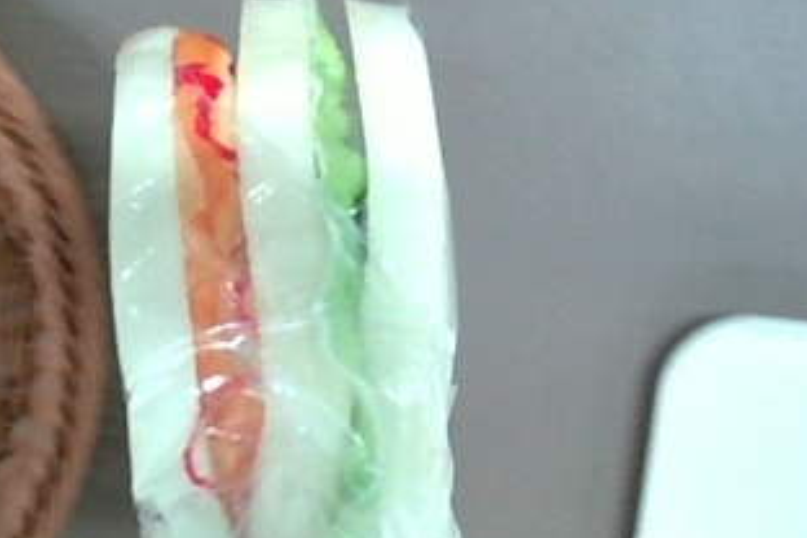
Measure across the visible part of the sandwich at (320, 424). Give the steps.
Actual size ≈ 4.4 cm
Opposite edges: (129, 439), (449, 414)
Size in the image = √((449 − 129)² + (439 − 414)²) = 321 px
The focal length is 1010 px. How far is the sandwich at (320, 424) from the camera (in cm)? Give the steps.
Depth = focal length × actual size ÷ size in the image = 1010 × 4.4 ÷ 321 = 13.8 cm
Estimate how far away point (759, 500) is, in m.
0.400
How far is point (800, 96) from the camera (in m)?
0.380
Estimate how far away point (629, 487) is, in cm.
40.4
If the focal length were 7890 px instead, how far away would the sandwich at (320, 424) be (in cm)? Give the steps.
Depth = focal length × actual size ÷ size in the image = 7890 × 4.4 ÷ 321 = 108.1 cm
